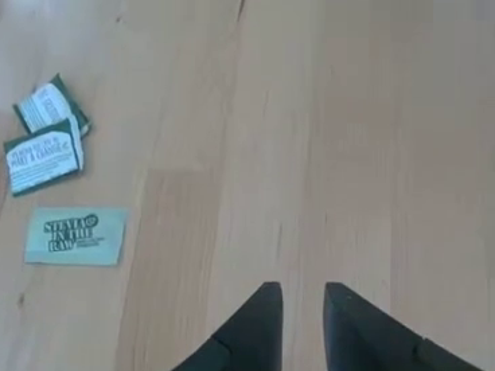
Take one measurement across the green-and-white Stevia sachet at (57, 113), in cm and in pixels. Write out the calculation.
Physical size: about 3.5 cm
Edges: (29, 132), (74, 102)
Size in the image = sqrt((74 - 29)^2 + (132 - 102)^2) = 54 px
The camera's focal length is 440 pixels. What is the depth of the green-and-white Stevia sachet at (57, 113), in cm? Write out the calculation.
Depth = focal length * physical size / size in the image = 440 * 3.5 / 54 = 28.5 cm
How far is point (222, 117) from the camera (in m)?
0.262
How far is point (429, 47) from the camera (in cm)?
25.3
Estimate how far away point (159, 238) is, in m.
0.245
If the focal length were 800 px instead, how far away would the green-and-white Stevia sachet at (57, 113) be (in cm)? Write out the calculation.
Depth = focal length * physical size / size in the image = 800 * 3.5 / 54 = 51.9 cm
